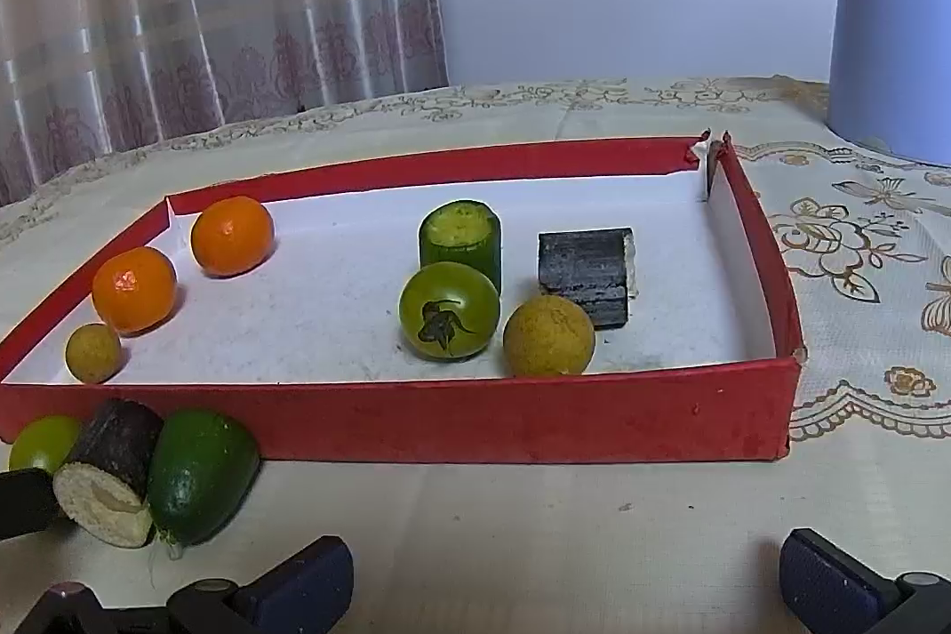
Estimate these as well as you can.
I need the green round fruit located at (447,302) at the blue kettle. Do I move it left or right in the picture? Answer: Right.
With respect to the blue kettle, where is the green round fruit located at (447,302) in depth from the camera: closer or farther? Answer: Closer.
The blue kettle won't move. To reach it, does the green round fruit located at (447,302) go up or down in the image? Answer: Up.
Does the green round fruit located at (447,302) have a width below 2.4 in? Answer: Yes.
